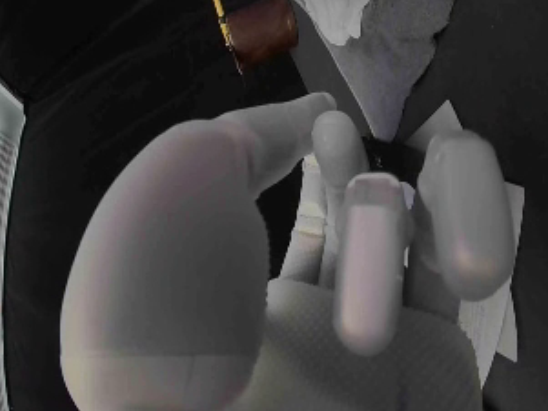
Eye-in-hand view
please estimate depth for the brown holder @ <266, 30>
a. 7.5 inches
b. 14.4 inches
b

